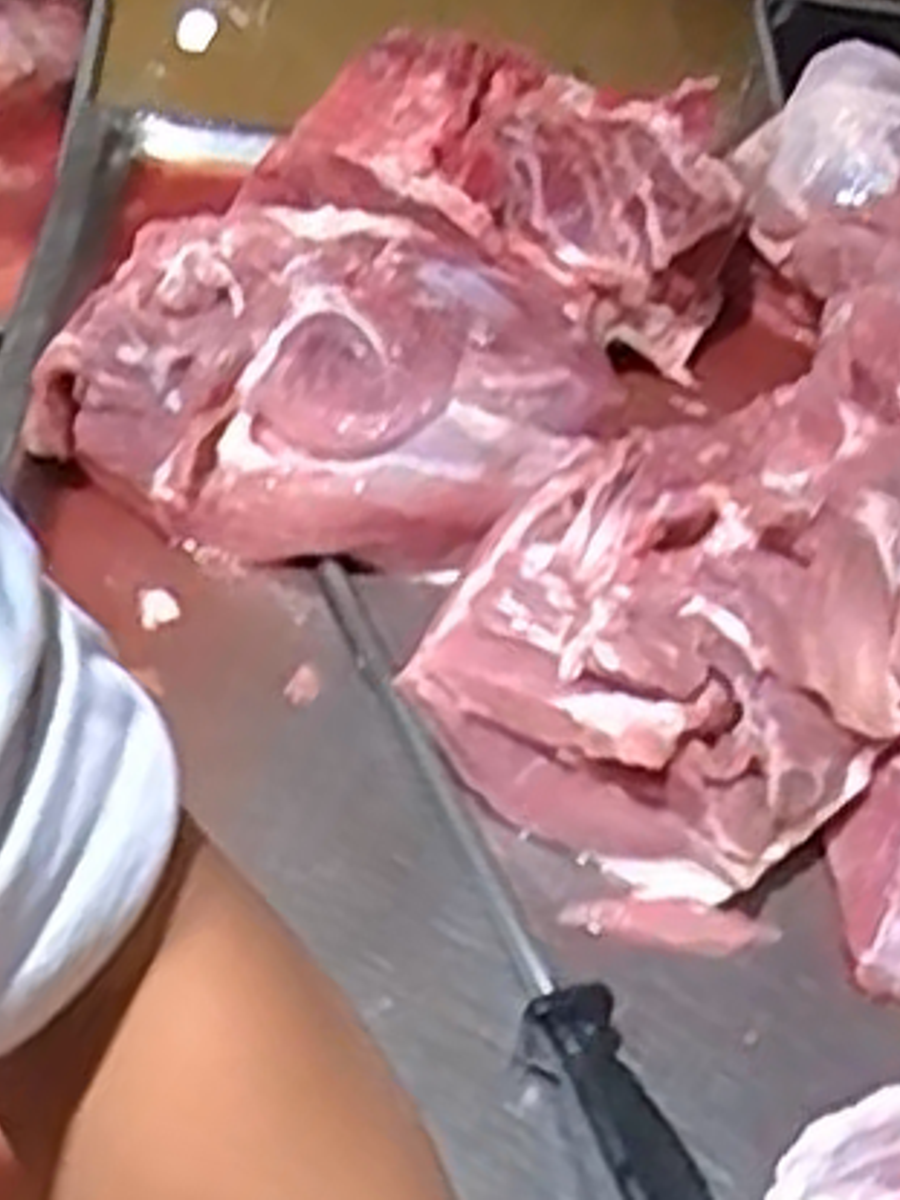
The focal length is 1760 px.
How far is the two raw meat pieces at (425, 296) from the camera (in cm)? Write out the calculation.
Edges: (159, 531), (714, 80)
Physical size ≈ 38.1 cm
Apparent size = sqrt((714 - 159)^2 + (531 - 80)^2) = 715 px
Depth = focal length * physical size / apparent size = 1760 * 38.1 / 715 = 93.8 cm
